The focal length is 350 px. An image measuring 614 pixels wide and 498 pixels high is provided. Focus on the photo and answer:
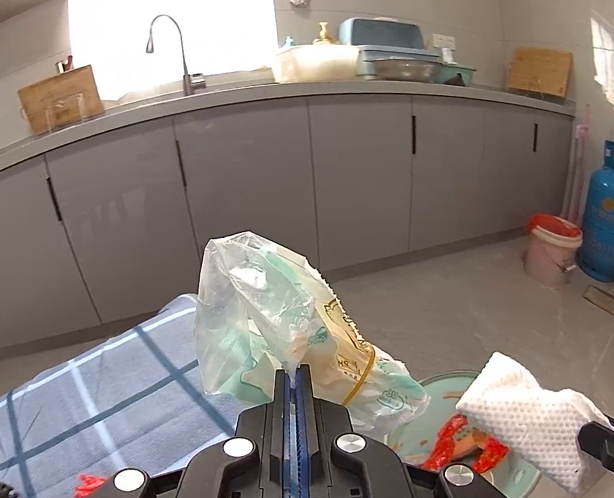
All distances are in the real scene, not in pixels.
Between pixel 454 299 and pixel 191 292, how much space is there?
987mm

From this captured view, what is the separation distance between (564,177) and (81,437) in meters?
2.337

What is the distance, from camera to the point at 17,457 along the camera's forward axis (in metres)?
0.217

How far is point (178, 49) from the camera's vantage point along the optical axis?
4.052ft

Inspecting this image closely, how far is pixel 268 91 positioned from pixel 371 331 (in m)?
0.841

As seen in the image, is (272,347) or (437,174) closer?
(272,347)

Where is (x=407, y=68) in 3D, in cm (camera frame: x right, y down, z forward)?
(39.9, -72.0, 121.2)

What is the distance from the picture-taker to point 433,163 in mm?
1313

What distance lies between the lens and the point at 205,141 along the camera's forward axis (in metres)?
1.008

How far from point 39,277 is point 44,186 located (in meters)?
0.327

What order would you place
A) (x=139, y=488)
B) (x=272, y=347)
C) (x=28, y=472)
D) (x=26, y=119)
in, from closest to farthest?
1. (x=139, y=488)
2. (x=272, y=347)
3. (x=28, y=472)
4. (x=26, y=119)

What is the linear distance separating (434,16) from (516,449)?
215.6 centimetres

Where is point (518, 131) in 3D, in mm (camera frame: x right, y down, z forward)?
(1015, -593, 1397)

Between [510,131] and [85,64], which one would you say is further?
[510,131]

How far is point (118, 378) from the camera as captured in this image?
0.338m

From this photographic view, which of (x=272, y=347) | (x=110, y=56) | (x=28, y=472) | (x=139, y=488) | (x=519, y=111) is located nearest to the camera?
(x=139, y=488)

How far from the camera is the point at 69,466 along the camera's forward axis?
22.6 cm

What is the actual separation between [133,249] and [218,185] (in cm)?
35.1

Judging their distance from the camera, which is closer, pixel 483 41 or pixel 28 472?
pixel 28 472

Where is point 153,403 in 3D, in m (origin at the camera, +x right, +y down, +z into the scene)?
(-0.157, 0.155, 0.309)

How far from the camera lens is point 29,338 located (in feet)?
3.304

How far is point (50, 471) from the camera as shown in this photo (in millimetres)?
216

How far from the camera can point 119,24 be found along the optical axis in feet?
3.797
